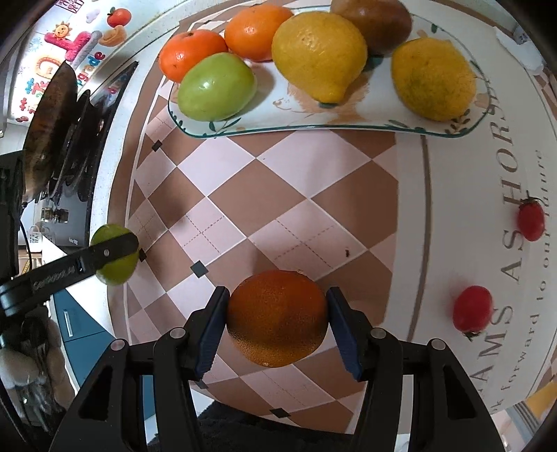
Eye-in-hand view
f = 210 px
straight-line distance the spot at column 441, row 214 to the spot at column 245, row 322 (meters): 0.136
lens-to-spot at column 265, row 409 distance (meters): 0.147
nearer of the spot at column 140, row 250 and the spot at column 245, row 322: spot at column 245, row 322
depth to the spot at column 389, row 343 (meters): 0.064
the spot at column 441, row 214 distance from lens (meters): 0.111
